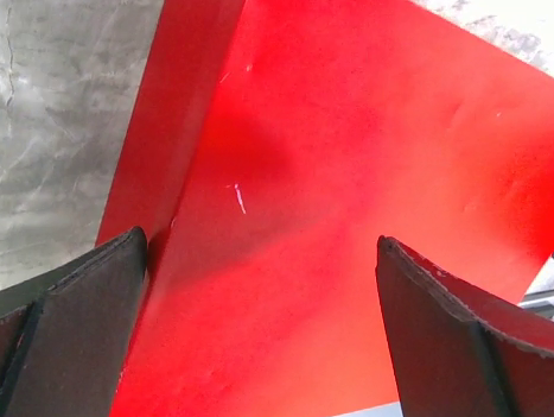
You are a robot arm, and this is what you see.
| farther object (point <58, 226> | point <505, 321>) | point <58, 226> |
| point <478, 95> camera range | 6.7 inches |
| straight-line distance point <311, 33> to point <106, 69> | 3.3 inches |
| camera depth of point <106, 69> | 6.7 inches |
